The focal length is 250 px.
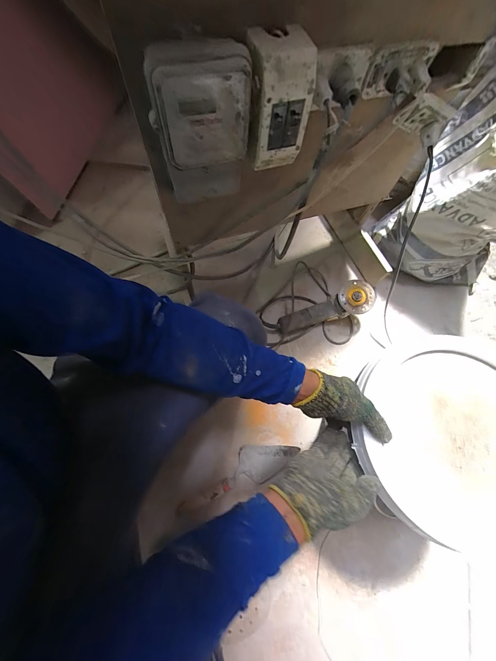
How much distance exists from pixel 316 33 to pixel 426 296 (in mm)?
706

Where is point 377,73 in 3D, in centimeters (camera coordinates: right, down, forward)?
(19.9, -39.5, 38.5)

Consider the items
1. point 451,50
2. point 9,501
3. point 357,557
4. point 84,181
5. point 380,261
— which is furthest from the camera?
point 84,181

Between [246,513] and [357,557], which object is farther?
[357,557]

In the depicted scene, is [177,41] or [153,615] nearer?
[153,615]

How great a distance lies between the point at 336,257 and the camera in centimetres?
87.9

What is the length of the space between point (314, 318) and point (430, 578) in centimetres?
66.7

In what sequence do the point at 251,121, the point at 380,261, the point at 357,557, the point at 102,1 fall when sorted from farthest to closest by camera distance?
1. the point at 380,261
2. the point at 357,557
3. the point at 251,121
4. the point at 102,1

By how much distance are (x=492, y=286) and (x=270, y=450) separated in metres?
0.93

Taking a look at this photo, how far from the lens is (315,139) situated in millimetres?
460

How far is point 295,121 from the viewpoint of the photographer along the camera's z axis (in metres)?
0.34

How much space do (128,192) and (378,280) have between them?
3.490 feet

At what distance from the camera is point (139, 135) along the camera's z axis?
1.00 meters

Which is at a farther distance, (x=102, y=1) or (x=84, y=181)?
(x=84, y=181)

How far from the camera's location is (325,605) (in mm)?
558

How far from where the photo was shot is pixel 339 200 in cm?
64.1

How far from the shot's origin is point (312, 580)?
1.893 ft

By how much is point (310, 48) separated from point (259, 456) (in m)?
0.75

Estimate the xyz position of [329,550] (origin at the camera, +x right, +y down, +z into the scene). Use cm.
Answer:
(19.1, 51.3, 58.5)

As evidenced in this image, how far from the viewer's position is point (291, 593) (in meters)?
0.57

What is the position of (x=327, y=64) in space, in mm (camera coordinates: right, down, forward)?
(111, -371, 350)

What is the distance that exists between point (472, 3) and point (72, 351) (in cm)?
69.9

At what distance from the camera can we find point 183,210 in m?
0.49
